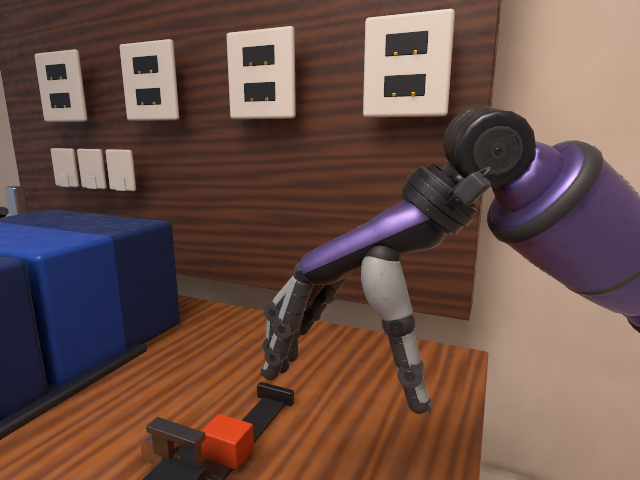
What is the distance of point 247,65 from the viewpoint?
1499 millimetres

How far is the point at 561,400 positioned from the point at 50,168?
2.616m

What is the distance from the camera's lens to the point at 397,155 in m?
1.470

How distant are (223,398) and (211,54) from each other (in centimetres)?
131.6

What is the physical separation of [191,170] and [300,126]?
0.558m

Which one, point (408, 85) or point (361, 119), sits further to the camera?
point (361, 119)

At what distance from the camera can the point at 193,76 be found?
1722 millimetres

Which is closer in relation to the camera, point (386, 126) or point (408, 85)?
point (408, 85)

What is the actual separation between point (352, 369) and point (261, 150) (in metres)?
0.956

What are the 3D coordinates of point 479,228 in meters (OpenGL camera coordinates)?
(0.584, 0.042, -1.541)

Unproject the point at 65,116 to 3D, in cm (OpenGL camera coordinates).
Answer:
(-115.5, 56.0, -191.1)

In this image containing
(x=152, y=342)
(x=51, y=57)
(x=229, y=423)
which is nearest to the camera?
(x=229, y=423)

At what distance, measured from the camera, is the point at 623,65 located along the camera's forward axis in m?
1.368

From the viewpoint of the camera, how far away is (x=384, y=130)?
4.817 feet

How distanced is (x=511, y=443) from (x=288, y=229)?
1.318 metres

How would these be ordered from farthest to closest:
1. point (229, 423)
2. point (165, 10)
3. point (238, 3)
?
1. point (165, 10)
2. point (238, 3)
3. point (229, 423)

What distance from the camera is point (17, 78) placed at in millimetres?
2130

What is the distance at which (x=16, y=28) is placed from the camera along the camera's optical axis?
6.739ft

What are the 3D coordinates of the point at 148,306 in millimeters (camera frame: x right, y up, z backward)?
(-497, -193, -1220)

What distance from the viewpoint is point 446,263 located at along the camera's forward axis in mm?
1487

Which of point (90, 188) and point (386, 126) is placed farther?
point (90, 188)

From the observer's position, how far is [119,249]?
1106mm

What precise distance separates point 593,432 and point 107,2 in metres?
2.673
